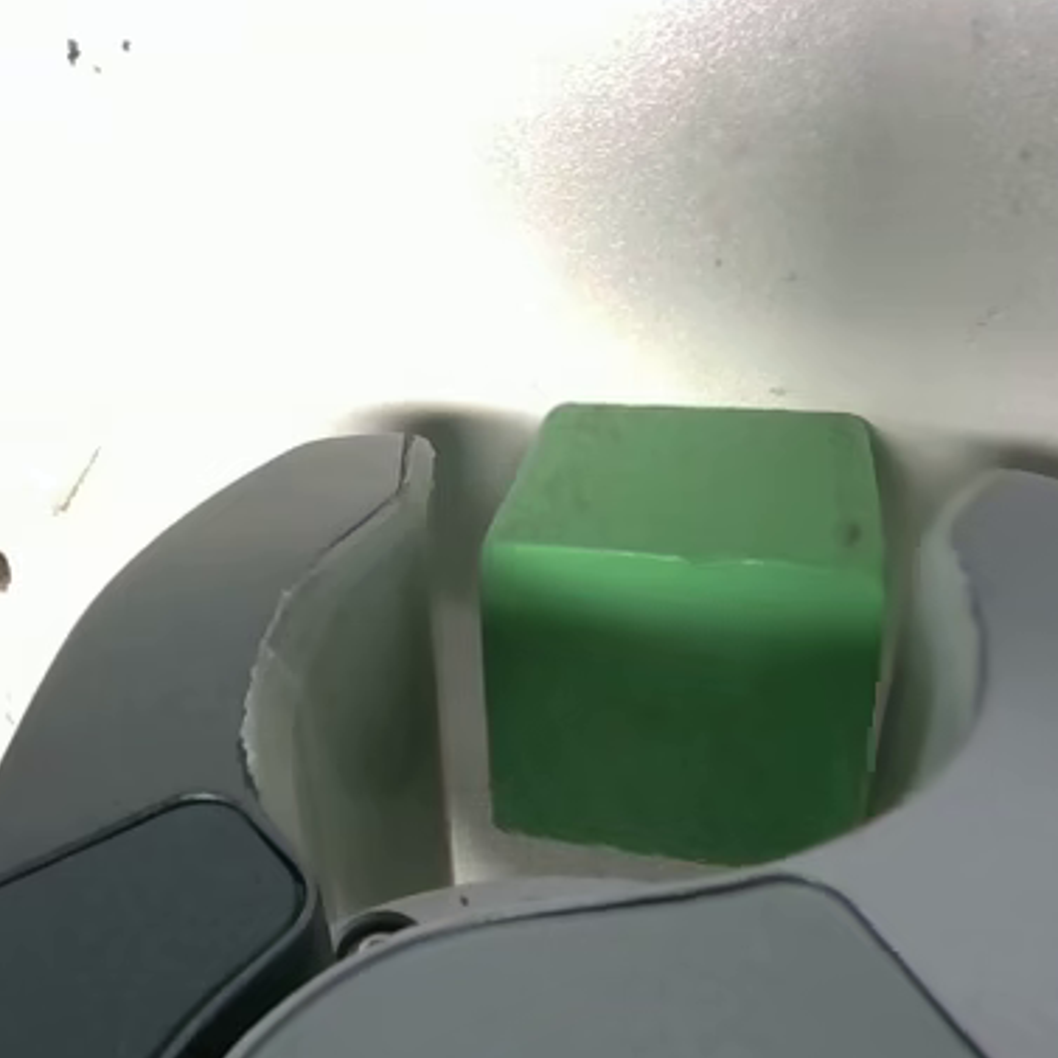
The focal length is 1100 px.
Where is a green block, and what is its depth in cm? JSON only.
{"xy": [686, 590], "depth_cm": 10.9}
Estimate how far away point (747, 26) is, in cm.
11.8
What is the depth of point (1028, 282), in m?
0.123
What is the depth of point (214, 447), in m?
0.164
